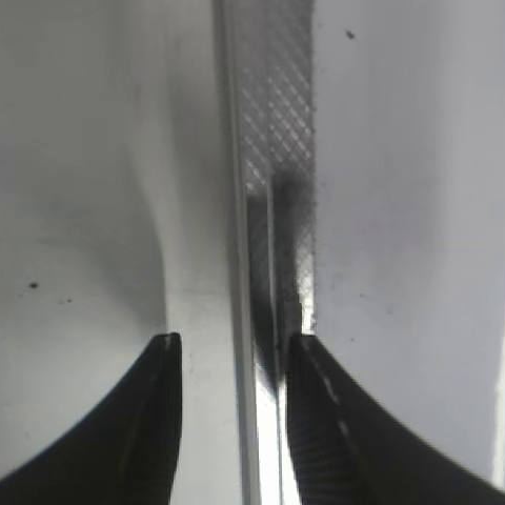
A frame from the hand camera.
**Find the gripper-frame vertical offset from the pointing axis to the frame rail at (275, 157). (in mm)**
Up by 52 millimeters.

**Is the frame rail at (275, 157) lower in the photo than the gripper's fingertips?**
No.

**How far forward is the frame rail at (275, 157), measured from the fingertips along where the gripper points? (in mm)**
8 millimeters.

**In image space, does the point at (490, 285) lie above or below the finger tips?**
Above.

